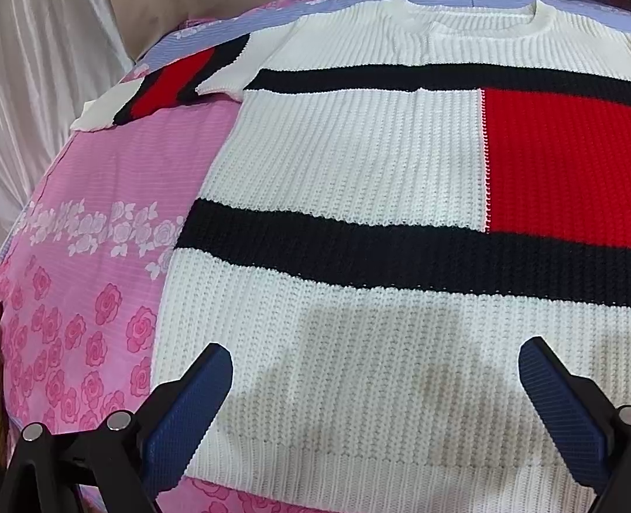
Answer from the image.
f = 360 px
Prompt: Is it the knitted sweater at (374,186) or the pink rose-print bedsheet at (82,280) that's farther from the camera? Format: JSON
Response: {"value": "pink rose-print bedsheet"}

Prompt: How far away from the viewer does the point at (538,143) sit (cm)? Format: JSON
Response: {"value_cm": 22.7}

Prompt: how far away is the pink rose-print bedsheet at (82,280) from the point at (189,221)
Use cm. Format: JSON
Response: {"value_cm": 15.6}

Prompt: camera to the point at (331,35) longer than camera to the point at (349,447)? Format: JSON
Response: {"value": true}

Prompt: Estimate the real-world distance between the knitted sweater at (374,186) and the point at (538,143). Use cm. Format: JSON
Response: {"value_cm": 13.5}

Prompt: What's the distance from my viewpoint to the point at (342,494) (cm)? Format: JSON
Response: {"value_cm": 16.3}

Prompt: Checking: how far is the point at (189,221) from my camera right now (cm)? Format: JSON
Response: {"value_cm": 27.3}

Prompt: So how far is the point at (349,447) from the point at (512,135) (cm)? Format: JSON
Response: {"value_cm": 24.8}

